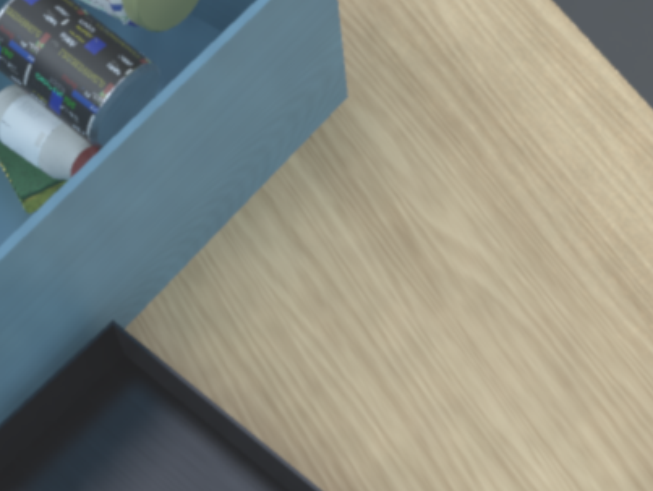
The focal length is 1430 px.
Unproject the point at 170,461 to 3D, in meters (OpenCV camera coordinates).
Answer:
(-0.104, 0.144, 0.958)

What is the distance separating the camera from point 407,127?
1.101m

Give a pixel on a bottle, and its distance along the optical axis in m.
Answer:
(38, 133), 1.036 m

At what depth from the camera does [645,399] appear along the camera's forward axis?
0.960 metres

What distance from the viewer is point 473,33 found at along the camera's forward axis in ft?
3.766

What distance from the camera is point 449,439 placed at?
3.131 ft

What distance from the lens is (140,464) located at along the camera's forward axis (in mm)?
959

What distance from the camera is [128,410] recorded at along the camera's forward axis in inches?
38.64

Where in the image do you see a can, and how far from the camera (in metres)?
(70, 62), 0.993 metres

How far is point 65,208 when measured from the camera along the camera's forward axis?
2.900ft

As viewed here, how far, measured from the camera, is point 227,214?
1.060 metres
